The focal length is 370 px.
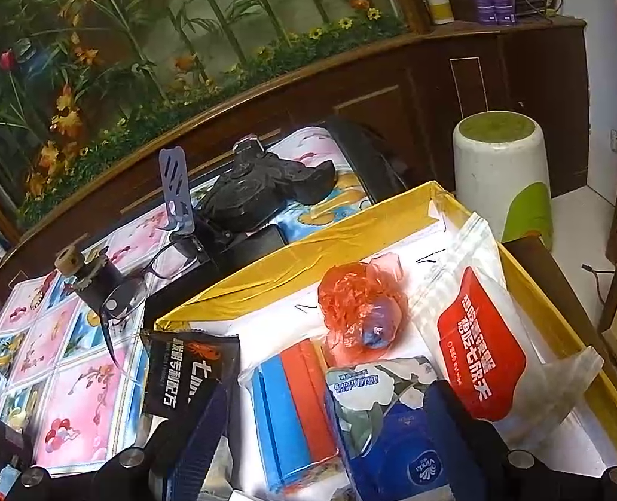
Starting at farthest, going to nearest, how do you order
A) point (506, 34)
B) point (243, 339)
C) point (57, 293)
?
point (506, 34) > point (57, 293) > point (243, 339)

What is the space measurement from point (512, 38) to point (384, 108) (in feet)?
1.703

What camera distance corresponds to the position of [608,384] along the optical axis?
0.097 metres

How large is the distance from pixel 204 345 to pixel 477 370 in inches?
7.04

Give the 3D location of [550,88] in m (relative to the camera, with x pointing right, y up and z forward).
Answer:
(0.844, 0.605, 1.005)

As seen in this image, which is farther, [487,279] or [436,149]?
[436,149]

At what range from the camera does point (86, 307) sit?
1.423ft

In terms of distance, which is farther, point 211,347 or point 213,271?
point 213,271

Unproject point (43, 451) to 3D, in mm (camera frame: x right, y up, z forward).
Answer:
(-278, -195, 261)

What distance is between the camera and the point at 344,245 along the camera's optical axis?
256 mm

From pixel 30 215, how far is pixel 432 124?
5.527 ft

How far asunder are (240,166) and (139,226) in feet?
0.746

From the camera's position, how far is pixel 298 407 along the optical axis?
0.597ft

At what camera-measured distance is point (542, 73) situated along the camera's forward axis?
97.2 centimetres

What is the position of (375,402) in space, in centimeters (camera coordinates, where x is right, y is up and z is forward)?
(2.8, -6.4, 14.4)

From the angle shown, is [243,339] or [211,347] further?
[243,339]

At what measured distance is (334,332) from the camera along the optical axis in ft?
0.704

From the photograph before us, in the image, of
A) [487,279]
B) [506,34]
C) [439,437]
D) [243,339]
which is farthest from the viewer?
[506,34]

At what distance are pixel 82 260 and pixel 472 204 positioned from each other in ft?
3.294

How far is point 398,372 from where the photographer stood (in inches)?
6.28

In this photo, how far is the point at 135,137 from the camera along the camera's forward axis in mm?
1204

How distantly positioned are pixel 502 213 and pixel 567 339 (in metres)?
0.968

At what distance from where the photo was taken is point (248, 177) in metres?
0.429
